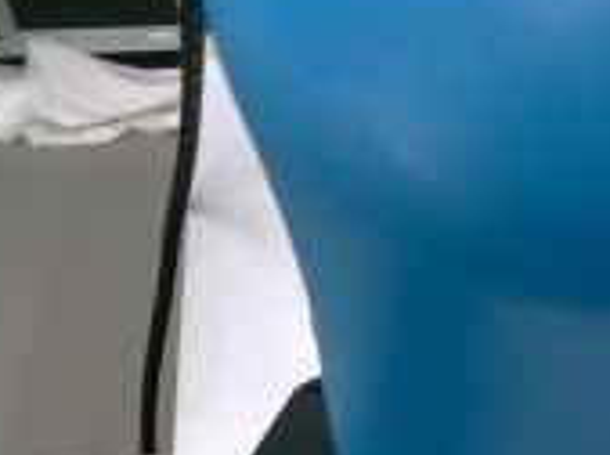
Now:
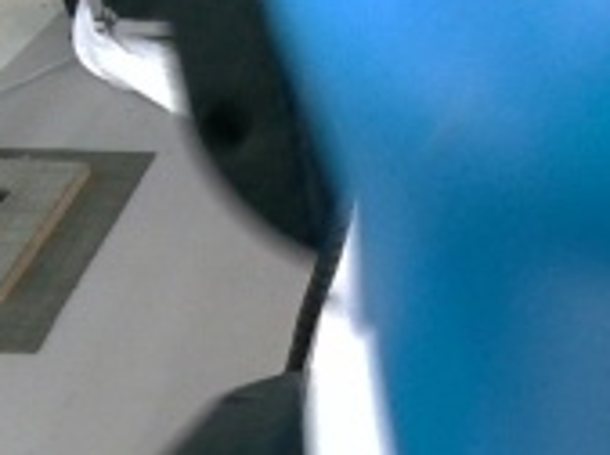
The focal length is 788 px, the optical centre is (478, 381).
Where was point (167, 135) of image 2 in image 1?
out of view
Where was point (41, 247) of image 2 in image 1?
out of view
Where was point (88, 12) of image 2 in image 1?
out of view
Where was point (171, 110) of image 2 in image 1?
out of view
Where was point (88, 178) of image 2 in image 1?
out of view
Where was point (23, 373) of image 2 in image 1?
out of view
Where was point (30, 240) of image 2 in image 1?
out of view
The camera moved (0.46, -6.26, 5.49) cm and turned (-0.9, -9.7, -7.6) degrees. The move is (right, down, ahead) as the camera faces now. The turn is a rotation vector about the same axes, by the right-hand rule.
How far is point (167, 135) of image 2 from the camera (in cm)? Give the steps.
Match in image 1: out of view, so can't triangulate
Estimated depth ~ 174.1 cm
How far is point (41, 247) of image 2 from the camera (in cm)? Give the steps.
Match in image 1: out of view, so can't triangulate
Estimated depth ~ 146.8 cm
